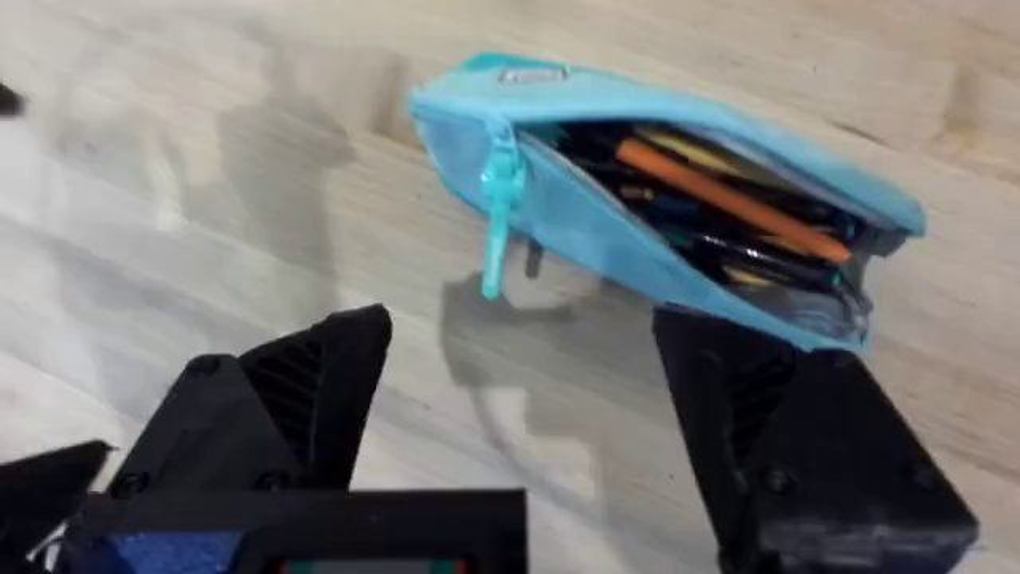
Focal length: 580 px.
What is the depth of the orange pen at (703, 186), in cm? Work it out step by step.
Actual size ≈ 11.4 cm
Opposite edges: (618, 145), (849, 258)
Size in the image = √((849 − 618)² + (258 − 145)²) = 257 px
Depth = focal length × actual size ÷ size in the image = 580 × 11.4 ÷ 257 = 25.7 cm
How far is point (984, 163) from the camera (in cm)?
28.9
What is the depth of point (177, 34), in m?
0.36
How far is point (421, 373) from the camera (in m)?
0.35
